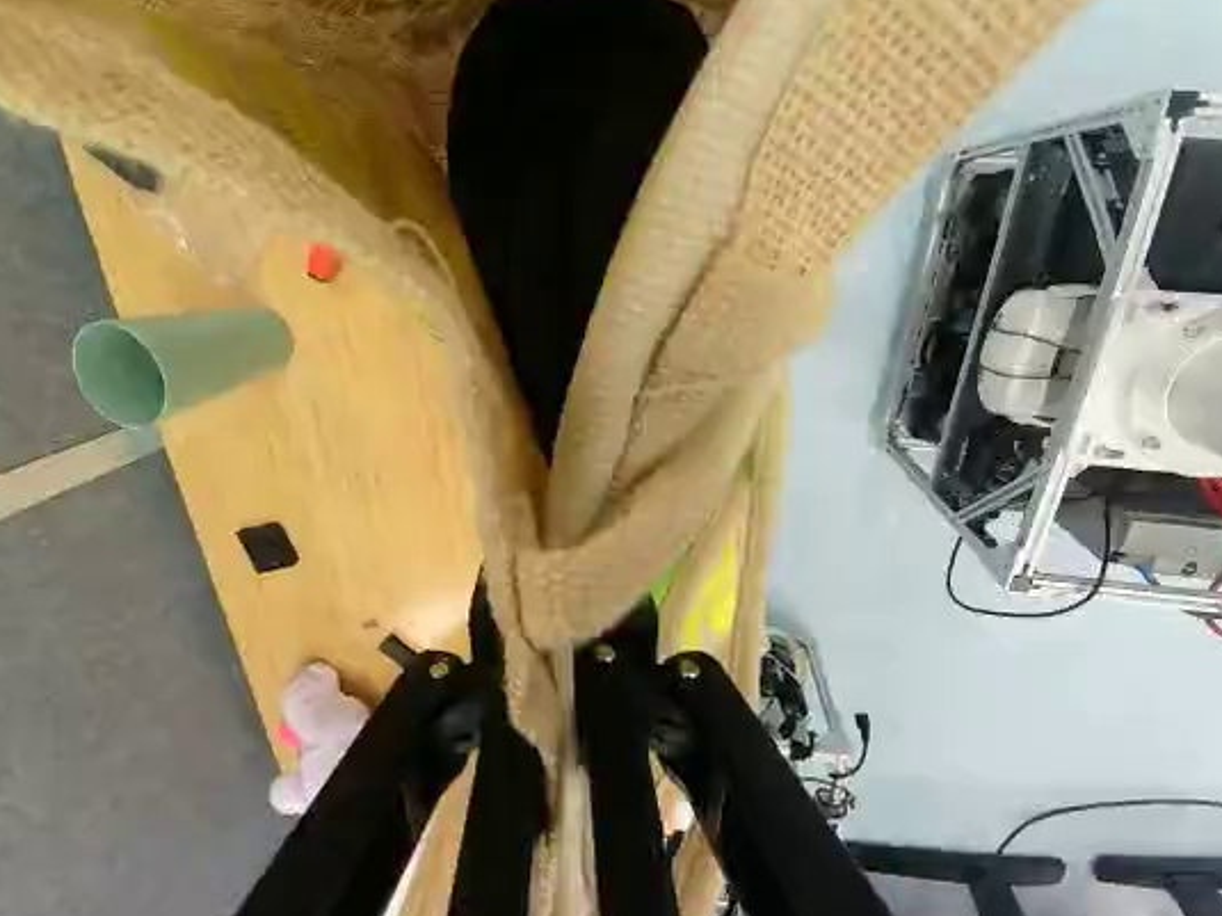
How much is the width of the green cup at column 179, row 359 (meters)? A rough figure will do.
Approximately 0.08 m
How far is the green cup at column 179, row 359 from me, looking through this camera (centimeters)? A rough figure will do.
Approximately 45 cm
